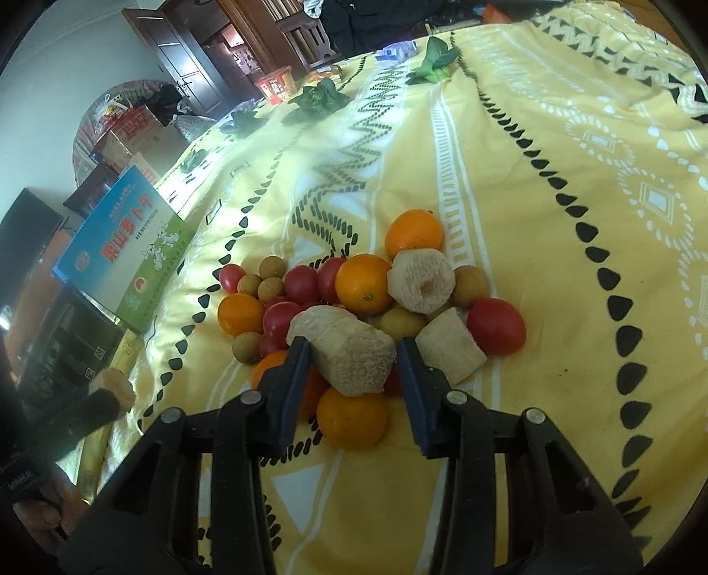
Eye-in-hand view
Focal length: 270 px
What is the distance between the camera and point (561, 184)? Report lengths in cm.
14.7
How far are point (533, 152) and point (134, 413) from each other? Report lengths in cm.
45.7
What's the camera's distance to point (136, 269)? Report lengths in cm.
27.3
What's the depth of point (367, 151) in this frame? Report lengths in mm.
298
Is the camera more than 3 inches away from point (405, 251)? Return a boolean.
True
